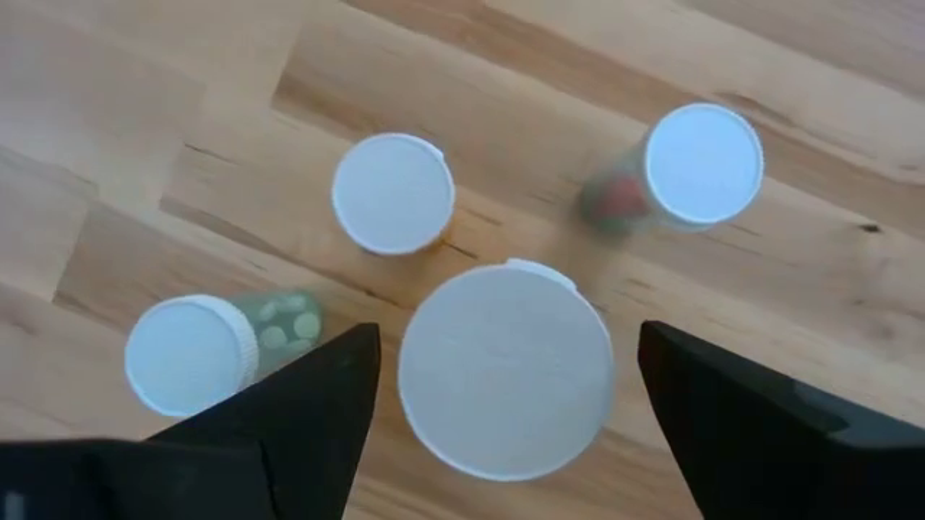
From the hand's current position, the round white ribbed cap at pixel 704,158 is to the right.
To line the gripper up with the round white ribbed cap at pixel 704,158 in its own frame, it must move 41mm up.
The straight-line distance between the gripper tips and the big white cap at pixel 525,431 is 27mm.
Only counting the approach direction, the round white ribbed cap at pixel 704,158 is forward of the fingertip plane by 6mm.
